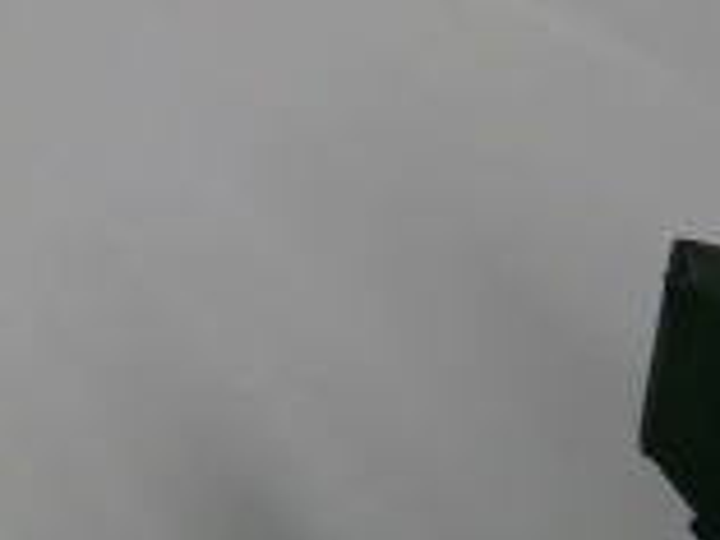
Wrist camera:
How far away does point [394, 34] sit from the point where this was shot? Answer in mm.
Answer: 233 millimetres
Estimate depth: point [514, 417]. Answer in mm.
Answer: 177 millimetres
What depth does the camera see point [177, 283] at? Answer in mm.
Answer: 196 millimetres
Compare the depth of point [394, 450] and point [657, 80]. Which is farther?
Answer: Point [657, 80]
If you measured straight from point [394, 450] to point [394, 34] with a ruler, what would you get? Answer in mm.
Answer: 103 millimetres
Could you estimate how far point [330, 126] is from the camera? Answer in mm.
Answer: 218 millimetres
